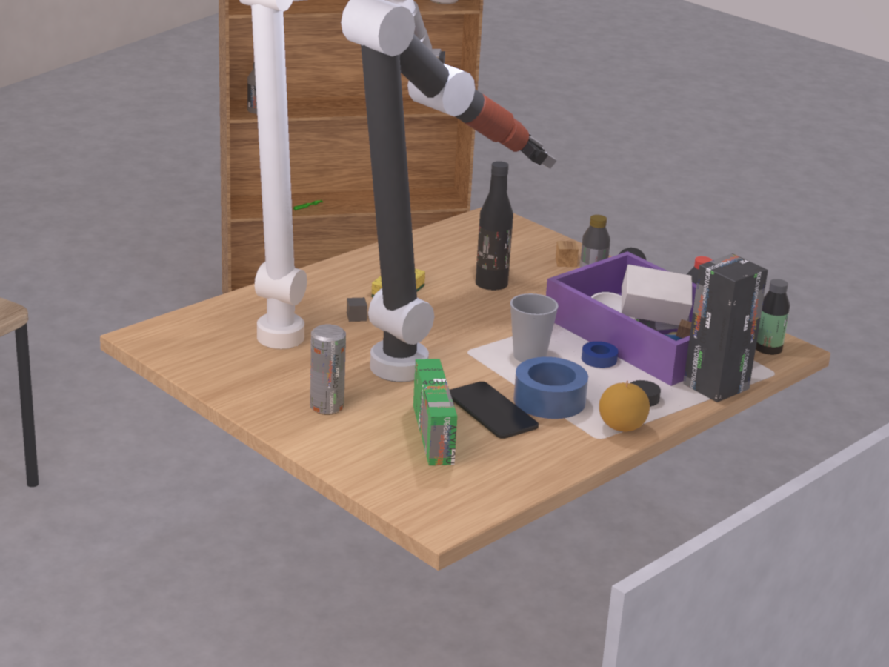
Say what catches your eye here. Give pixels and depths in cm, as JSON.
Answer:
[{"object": "phone", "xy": [493, 410], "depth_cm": 253.0}, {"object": "cube", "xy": [356, 309], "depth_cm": 278.0}]

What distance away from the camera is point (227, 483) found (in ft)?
12.831

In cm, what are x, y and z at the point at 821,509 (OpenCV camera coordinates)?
(51.6, 24.1, 223.0)

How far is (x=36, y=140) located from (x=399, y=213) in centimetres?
367.9

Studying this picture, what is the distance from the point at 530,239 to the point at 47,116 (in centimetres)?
340.9

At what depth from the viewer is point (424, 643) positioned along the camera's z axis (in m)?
3.407

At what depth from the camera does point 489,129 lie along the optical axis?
2.616 m

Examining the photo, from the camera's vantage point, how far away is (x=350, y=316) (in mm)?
2784

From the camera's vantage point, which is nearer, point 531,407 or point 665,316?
point 531,407

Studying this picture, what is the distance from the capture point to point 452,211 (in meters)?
4.712

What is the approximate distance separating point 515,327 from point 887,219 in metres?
3.269

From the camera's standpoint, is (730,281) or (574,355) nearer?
(730,281)

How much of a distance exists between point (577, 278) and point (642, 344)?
0.229m

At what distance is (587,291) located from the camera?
287.8 cm

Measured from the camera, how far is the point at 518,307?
2696 mm

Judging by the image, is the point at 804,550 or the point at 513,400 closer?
the point at 804,550

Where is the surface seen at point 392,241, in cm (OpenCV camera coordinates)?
(-8.0, -14.0, 249.8)

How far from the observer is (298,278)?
2654mm
